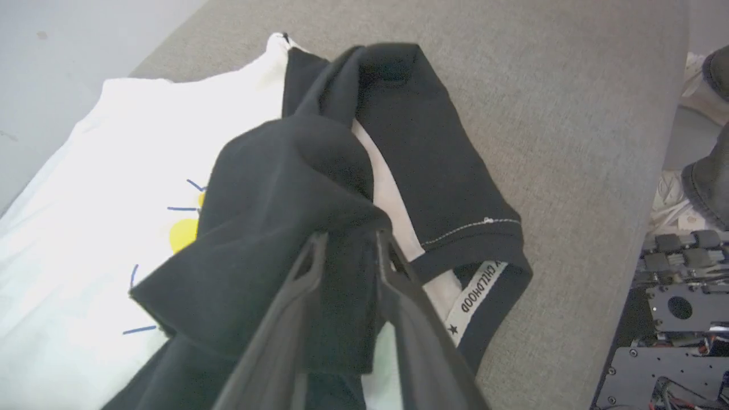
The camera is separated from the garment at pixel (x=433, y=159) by 0.17m.
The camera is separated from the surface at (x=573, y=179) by 0.17m.
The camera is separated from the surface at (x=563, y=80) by 0.20m.
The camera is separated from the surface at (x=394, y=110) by 0.19m.
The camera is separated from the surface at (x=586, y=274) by 0.15m.
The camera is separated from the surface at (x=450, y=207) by 0.16m.
